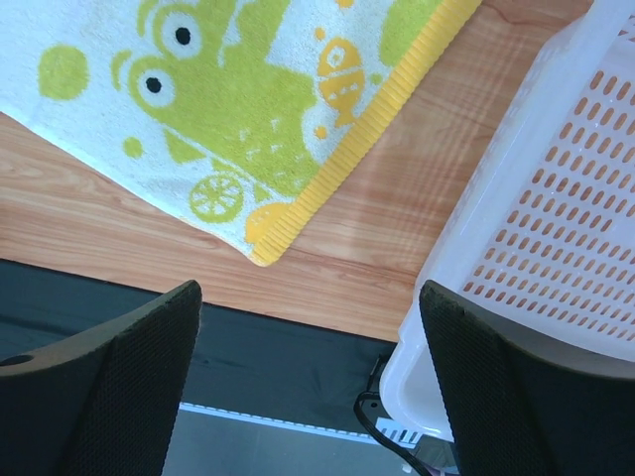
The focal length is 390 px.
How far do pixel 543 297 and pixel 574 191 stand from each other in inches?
3.45

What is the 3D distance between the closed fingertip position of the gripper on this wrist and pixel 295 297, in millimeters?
166

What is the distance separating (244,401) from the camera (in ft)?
1.185

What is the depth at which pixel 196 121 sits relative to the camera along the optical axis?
249 millimetres

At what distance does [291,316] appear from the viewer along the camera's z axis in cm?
32.1

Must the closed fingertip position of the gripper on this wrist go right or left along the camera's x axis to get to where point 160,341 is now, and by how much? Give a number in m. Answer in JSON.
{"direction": "left", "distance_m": 0.042}

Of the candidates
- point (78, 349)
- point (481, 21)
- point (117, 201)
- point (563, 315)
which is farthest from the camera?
point (563, 315)

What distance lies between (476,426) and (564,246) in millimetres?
236

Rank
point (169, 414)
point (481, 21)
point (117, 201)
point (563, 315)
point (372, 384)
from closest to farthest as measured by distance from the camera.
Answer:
point (169, 414) → point (481, 21) → point (117, 201) → point (563, 315) → point (372, 384)

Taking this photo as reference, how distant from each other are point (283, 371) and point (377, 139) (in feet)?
0.715

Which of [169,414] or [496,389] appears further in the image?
[169,414]

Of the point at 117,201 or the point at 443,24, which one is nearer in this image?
the point at 443,24

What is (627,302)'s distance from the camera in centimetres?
30.3

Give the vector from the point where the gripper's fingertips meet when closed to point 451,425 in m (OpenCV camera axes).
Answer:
(0.043, 0.037, -0.033)

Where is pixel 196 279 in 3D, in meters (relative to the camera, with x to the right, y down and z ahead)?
(-0.092, 0.034, 0.305)

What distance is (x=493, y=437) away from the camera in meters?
0.089

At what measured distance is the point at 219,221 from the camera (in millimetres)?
281

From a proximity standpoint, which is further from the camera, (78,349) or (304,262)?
(304,262)

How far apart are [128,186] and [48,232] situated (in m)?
0.079

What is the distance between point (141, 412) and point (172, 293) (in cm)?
4.1

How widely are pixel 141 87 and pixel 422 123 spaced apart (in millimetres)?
180

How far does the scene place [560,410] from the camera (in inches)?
2.55

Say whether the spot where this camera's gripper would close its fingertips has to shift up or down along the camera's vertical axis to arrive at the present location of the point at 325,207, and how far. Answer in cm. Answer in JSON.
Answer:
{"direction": "up", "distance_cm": 4.1}

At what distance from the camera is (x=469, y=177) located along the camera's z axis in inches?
10.35

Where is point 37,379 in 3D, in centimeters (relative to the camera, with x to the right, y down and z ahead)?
(-4.4, 2.3, 6.1)

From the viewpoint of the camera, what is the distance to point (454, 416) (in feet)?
0.372

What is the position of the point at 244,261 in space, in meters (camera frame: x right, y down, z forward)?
(-0.053, 0.019, 0.297)
